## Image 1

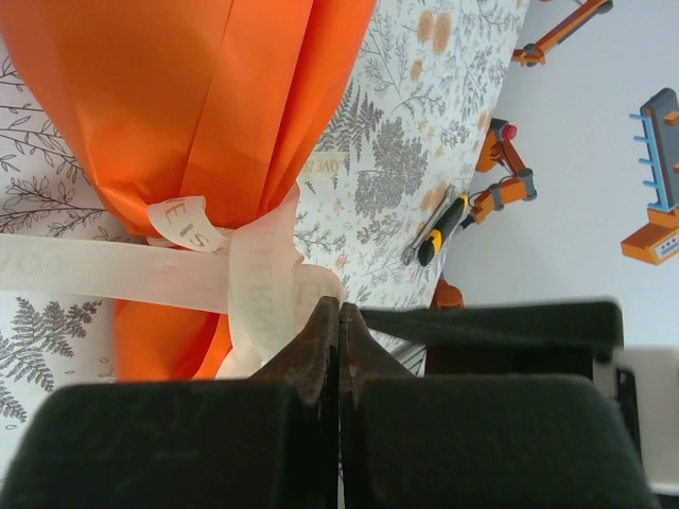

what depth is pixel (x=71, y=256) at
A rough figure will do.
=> 7 inches
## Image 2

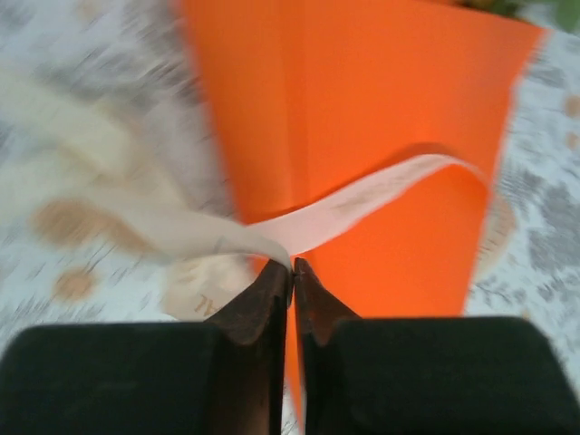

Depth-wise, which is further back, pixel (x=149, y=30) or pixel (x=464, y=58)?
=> Pixel (x=464, y=58)
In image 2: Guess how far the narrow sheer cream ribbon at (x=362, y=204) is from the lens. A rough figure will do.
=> 9 inches
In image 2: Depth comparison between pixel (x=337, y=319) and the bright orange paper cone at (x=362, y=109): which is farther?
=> The bright orange paper cone at (x=362, y=109)
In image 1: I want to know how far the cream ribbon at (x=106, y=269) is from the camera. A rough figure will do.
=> 7 inches
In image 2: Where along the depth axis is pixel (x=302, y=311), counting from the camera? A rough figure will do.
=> 3 inches
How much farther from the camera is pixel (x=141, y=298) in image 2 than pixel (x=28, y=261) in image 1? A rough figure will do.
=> 2 inches
